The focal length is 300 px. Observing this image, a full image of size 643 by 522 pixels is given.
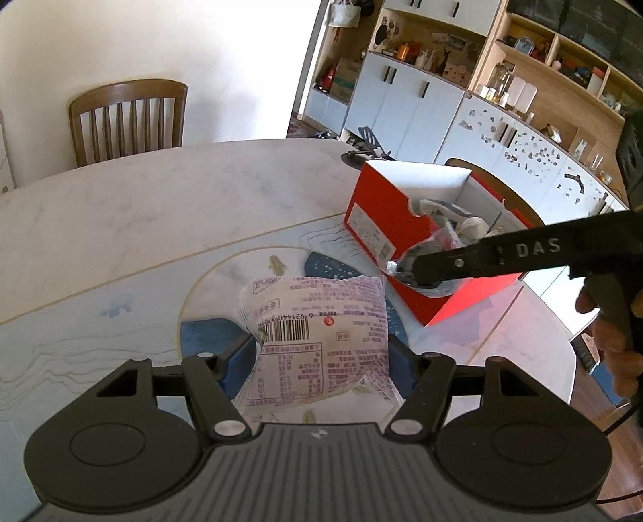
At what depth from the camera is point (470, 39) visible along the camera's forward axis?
1643 mm

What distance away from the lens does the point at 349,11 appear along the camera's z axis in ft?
7.033

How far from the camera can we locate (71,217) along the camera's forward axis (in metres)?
0.319

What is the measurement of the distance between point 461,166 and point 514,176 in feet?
3.681

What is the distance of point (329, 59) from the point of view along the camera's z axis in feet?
8.350

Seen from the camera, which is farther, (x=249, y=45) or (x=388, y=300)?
(x=249, y=45)

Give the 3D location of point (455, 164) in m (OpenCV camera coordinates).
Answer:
(0.450, -0.342, 0.886)

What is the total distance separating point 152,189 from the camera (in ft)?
1.326

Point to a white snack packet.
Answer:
(317,321)

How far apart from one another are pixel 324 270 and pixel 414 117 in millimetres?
2165

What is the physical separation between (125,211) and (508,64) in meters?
2.510

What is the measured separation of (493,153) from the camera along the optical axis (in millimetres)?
1676

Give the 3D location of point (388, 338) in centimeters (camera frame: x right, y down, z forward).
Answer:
(3.2, 3.3, 13.6)

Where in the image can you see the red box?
(377,224)

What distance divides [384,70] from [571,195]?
173.8cm

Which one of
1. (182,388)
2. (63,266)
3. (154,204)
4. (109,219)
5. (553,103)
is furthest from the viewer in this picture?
(553,103)

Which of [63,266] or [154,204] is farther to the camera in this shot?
[154,204]

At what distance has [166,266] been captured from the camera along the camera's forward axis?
1.033 feet

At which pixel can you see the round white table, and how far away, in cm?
[160, 209], 37.8 cm

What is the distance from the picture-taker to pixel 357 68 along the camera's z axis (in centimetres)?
227.2
